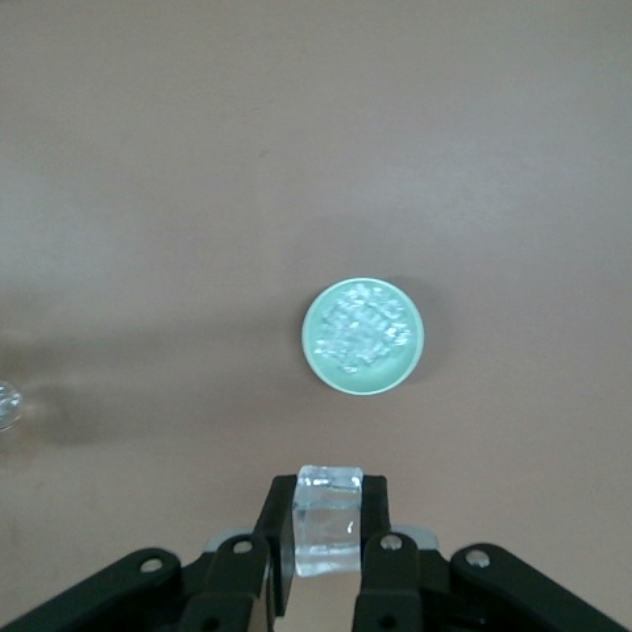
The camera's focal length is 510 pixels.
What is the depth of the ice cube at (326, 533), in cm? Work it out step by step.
Actual size ~ 3.0 cm
Edge pixels: (325, 572), (328, 466)
Size in pixels = sqrt((328 - 325)**2 + (572 - 466)**2) = 106 px
Depth = focal length * actual size / size in pixels = 510 * 3.0 / 106 = 14.4 cm
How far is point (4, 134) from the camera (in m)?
0.611
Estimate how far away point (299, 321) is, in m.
0.632
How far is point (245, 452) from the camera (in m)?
0.658
